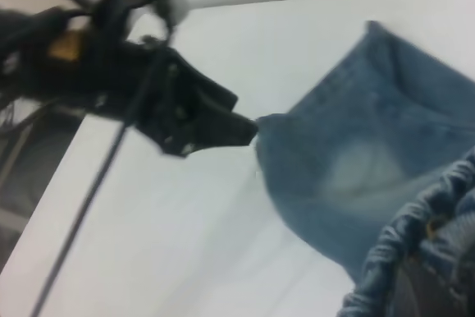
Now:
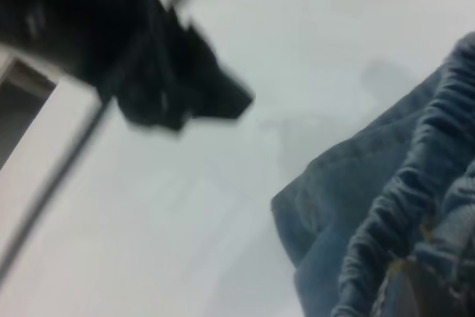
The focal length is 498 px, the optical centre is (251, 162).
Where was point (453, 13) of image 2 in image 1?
[386, 11]
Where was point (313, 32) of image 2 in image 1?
[292, 35]
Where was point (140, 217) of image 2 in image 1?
[172, 191]
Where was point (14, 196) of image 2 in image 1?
[72, 193]
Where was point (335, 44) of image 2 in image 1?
[307, 43]
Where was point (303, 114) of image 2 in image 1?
[286, 98]
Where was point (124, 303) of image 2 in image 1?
[165, 253]
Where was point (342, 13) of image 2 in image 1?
[312, 19]
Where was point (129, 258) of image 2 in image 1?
[166, 222]
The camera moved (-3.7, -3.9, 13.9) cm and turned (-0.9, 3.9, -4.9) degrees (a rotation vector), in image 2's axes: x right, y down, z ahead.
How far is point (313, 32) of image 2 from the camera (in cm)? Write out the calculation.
Same point in image 1: (292, 35)
Lens distortion: small
Without the rotation = (292, 35) rotated by (0.9, -3.9, 4.9) degrees = (269, 30)
Parallax in x = 269 - 313 = -44 px
Pixels from centre = 269 - 251 = 18 px
Depth = (focal length * move right - pixels from centre * move ahead) / parallax = (498 * (-3.7) - 18 * 13.9) / (-44) = (-1842.6 - 250.2) / (-44) = -2092.8 / (-44) = 47.6 cm
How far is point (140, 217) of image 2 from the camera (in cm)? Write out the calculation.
Same point in image 1: (172, 191)
Lens distortion: small
Without the rotation = (172, 191) rotated by (0.9, -3.9, 4.9) degrees = (135, 175)
Parallax in y = 175 - 217 = -42 px
Pixels from centre = 175 - 162 = 13 px
Depth = (focal length * move down - pixels from centre * move ahead) / parallax = (498 * (-3.9) - 13 * 13.9) / (-42) = (-1942.2 - 180.7) / (-42) = -2122.9 / (-42) = 50.5 cm
